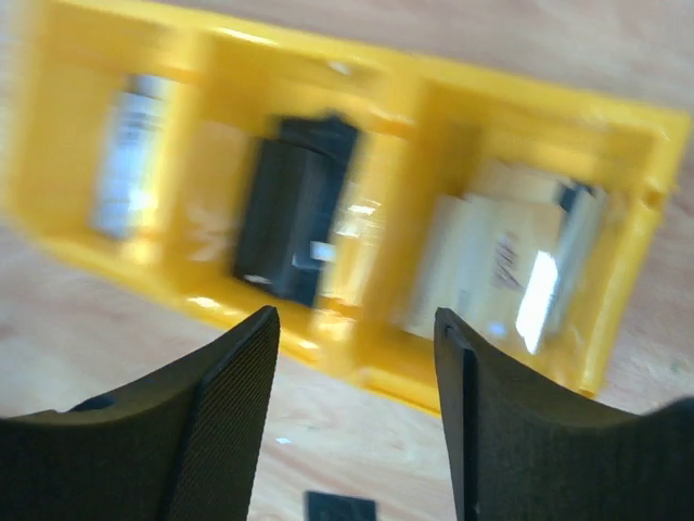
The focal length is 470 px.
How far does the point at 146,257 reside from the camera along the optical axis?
0.26 meters

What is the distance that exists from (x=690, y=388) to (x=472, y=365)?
0.732 ft

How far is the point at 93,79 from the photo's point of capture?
325 millimetres

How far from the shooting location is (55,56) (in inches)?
11.76

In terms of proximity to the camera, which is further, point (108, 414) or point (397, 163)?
point (397, 163)

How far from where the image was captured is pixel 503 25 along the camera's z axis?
26.2cm

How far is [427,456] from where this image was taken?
0.30 meters

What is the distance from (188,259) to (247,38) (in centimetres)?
13.1

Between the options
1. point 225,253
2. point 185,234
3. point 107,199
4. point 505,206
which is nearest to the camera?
point 505,206

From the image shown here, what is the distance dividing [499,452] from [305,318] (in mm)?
223

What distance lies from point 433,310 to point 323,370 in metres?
0.07

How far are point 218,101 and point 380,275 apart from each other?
0.14 metres

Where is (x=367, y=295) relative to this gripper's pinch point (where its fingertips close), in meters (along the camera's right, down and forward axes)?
(0.007, -0.002, 0.076)

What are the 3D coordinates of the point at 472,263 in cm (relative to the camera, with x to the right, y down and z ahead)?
(7.3, 0.2, 26.6)

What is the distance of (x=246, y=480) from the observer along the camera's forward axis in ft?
0.38

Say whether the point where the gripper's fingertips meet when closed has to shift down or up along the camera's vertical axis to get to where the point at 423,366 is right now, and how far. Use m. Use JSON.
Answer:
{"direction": "down", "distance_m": 0.041}

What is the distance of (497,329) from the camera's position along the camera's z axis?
10.49 inches

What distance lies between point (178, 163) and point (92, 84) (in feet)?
0.42

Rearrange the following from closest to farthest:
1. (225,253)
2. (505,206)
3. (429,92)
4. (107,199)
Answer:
(429,92) → (505,206) → (225,253) → (107,199)

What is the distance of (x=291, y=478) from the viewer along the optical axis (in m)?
0.33

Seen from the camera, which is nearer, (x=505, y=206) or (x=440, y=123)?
(x=440, y=123)

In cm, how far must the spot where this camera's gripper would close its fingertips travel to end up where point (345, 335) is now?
7.8

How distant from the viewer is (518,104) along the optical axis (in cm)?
19.8

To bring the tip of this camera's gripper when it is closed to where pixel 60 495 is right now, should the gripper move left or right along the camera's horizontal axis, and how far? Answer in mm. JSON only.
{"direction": "left", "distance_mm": 35}

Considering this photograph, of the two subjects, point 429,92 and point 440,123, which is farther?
point 440,123

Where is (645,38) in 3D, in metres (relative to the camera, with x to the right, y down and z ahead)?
(0.160, -0.119, 0.237)

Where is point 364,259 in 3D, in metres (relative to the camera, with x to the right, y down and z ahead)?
(0.009, 0.000, 0.219)
